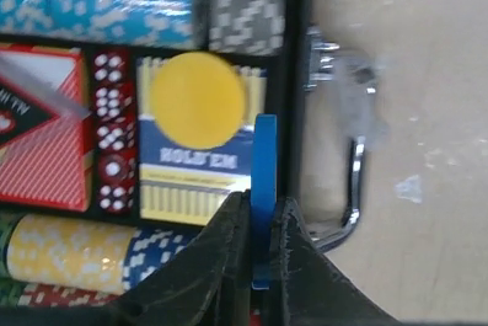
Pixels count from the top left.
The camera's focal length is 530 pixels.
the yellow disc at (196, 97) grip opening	5.0 cm.
